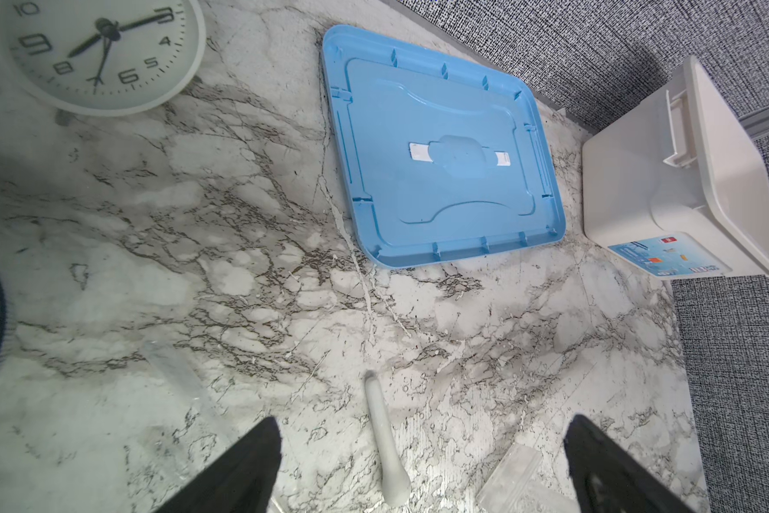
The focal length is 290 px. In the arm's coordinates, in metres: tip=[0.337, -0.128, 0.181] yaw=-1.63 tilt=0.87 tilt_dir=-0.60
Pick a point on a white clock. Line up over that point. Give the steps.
White clock: at (101, 57)
Going straight down, the gripper lands at: (307, 382)
Offset right in the image ~ -0.140 m
Offset up in the image ~ 0.183 m
Image right, in the arm's axes = (cos(yaw), sin(yaw)) = (cos(-1.63), sin(-1.63)) = (-0.059, -0.998)
Image up, in the arm's axes = (-sin(yaw), cos(yaw)) = (0.998, -0.059)
Move = offset right * image right + offset up * image up = -0.140 * (-0.059, -0.998) + 0.183 * (0.998, -0.059) = (0.191, 0.129) m
Goal = tip + move = (0.337, -0.128) + (0.191, 0.129) = (0.528, 0.001) m
Distance to move = sqrt(0.191**2 + 0.129**2) = 0.230 m
Lined up to begin with (within 0.02 m)? 0.230 >= 0.02, so no
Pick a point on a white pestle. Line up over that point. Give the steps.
White pestle: at (393, 474)
Going straight down, the gripper lands at: (307, 382)
Offset right in the image ~ 0.071 m
Offset up in the image ~ -0.071 m
Image right, in the arm's axes = (cos(yaw), sin(yaw)) = (cos(-1.63), sin(-1.63)) = (-0.059, -0.998)
Image up, in the arm's axes = (-sin(yaw), cos(yaw)) = (0.998, -0.059)
Move = offset right * image right + offset up * image up = 0.071 * (-0.059, -0.998) + (-0.071) * (0.998, -0.059) = (-0.075, -0.067) m
Goal = tip + move = (0.337, -0.128) + (-0.075, -0.067) = (0.262, -0.195) m
Distance to move = sqrt((-0.075)**2 + (-0.067)**2) = 0.101 m
Lined up to begin with (within 0.02 m)? 0.101 >= 0.02, so no
